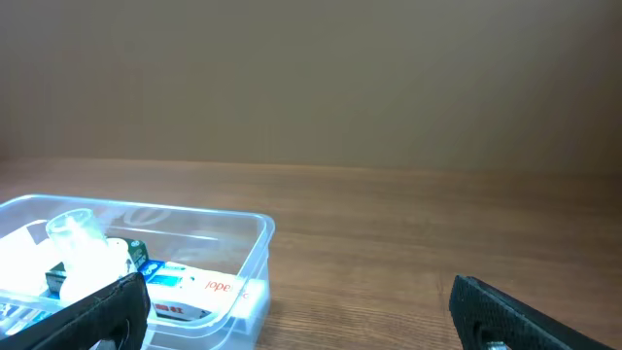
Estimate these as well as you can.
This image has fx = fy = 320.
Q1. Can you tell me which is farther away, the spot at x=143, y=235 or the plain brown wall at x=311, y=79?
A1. The plain brown wall at x=311, y=79.

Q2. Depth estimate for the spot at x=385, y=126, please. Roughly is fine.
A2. 60 centimeters.

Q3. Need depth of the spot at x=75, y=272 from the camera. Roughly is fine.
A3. 26 centimeters.

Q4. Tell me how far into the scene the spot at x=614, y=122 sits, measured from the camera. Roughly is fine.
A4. 52 centimeters.

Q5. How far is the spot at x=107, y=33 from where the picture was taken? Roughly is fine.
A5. 62 centimeters.

